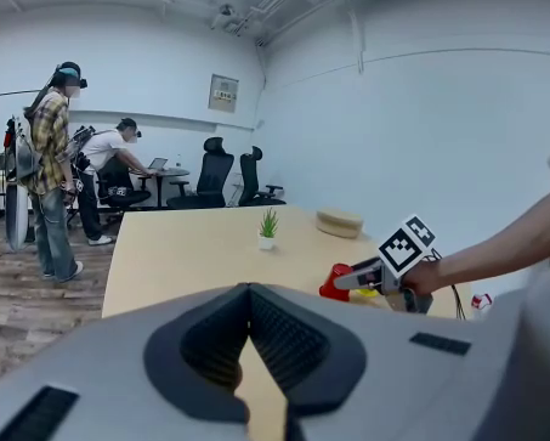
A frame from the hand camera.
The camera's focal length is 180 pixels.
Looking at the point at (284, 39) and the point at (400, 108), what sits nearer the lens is the point at (400, 108).
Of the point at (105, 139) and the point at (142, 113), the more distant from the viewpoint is the point at (142, 113).
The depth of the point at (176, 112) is 203 cm.
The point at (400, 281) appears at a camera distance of 28 cm.
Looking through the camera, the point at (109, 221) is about 178 cm away.
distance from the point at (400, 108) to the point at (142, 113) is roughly 292 cm
